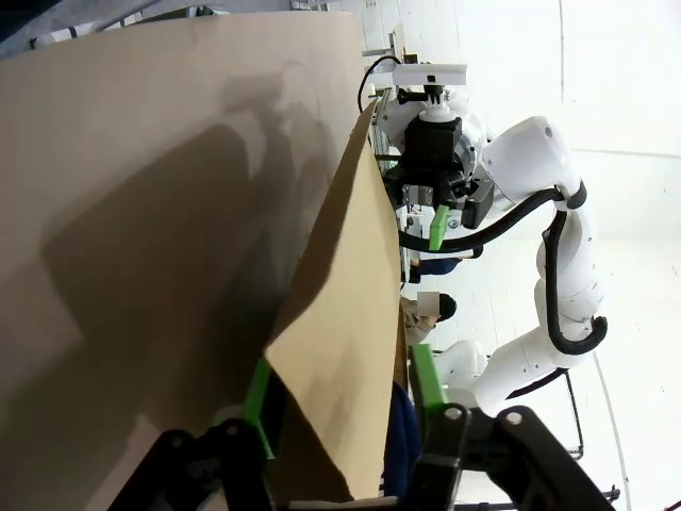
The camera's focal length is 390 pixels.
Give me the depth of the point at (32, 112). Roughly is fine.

86 mm, roughly.

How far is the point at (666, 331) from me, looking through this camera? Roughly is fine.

It's about 2941 mm away.

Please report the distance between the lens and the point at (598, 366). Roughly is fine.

The depth is 2849 mm.

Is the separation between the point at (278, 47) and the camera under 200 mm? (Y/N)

N

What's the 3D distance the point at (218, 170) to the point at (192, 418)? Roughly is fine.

About 134 mm apart.

